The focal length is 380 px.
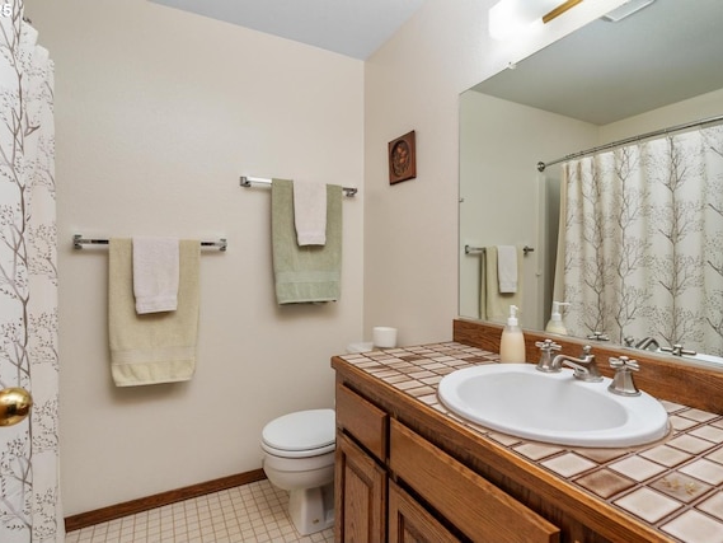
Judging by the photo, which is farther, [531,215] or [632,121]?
[531,215]

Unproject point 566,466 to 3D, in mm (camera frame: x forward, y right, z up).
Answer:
(599, 325, -309)

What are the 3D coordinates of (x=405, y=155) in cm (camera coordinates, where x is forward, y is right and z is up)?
(185, 22, 57)

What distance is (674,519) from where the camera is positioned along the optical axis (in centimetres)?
47

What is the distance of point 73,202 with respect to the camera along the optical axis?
1.60 metres

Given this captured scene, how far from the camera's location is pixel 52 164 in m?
1.25

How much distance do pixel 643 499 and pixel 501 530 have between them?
235 mm

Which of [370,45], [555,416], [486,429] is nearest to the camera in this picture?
[486,429]

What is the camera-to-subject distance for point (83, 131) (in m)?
1.61

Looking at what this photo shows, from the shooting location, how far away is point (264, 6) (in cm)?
174

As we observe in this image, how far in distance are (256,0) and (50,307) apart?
152cm

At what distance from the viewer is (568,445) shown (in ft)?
2.15

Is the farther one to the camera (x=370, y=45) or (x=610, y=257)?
(x=370, y=45)

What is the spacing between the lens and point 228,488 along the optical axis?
1.89 meters

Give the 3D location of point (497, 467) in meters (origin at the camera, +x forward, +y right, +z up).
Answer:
(0.65, 0.23, -0.34)

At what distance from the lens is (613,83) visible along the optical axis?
3.49 feet

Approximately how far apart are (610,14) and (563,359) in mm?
950

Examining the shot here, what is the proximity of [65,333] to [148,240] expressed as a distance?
0.51 m

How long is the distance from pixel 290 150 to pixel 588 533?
1940mm

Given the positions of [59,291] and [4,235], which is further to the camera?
[59,291]

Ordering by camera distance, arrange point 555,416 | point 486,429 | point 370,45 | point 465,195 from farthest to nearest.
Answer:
point 370,45, point 465,195, point 555,416, point 486,429

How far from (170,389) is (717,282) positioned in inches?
79.5

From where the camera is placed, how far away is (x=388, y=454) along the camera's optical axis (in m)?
0.97
